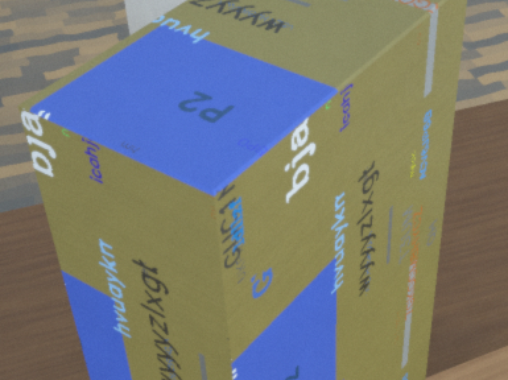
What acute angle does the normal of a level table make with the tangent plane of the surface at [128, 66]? 90 deg
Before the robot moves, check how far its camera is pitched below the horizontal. 39 deg
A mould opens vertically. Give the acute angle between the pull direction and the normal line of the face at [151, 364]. 90 deg
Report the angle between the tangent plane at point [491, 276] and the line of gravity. 90 deg
